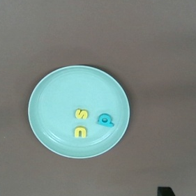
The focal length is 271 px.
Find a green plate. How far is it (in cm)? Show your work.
Pixel: (55, 100)
Edges: (28, 112), (130, 112)
Span in pixels = 130 − 28 = 102 px
Real span ≈ 19.9 cm
Depth = focal length × real span ÷ span in pixels = 271 × 19.9 ÷ 102 = 52.9 cm
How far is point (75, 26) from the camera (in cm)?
49.5
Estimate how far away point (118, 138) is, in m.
0.55
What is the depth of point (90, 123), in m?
0.56
